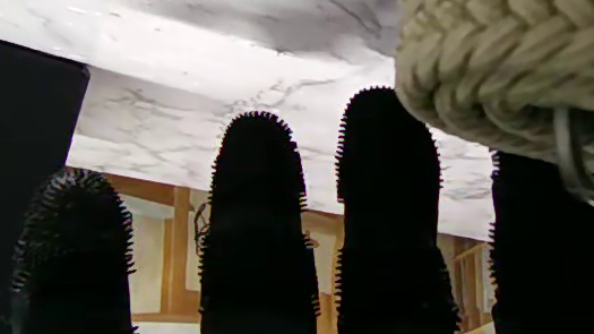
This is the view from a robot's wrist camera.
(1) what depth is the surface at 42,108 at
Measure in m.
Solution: ~0.205 metres
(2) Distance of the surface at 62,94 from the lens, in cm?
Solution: ~20.9 centimetres
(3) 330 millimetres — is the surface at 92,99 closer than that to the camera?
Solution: yes
